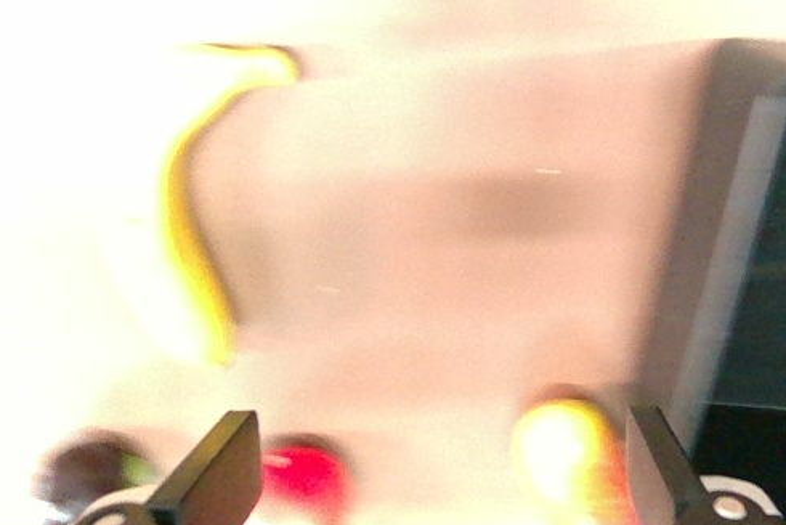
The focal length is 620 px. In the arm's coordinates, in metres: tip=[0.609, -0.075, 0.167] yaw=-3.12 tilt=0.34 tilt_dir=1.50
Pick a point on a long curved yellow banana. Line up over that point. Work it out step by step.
Long curved yellow banana: at (174, 215)
Spot straight below the gripper: (476, 167)
Gap right in the picture ≈ -0.154 m
Gap up in the picture ≈ -0.018 m
Picture right, in the arm's axes = (cos(yaw), sin(yaw)) = (cos(-3.12), sin(-3.12)) = (-1.000, -0.022)
Picture up, in the arm's axes = (-sin(yaw), cos(yaw)) = (0.022, -1.000)
Move = gap right × picture right + gap up × picture up = -0.154 × (-1.000, -0.022) + (-0.018) × (0.022, -1.000) = (0.154, 0.021) m
Target = tip + move = (0.609, -0.075) + (0.154, 0.021) = (0.763, -0.054) m
Length of the move = √(0.154² + 0.021²) = 0.155 m
Lined up to begin with (within 0.02 m)? 0.155 ≥ 0.02, so no
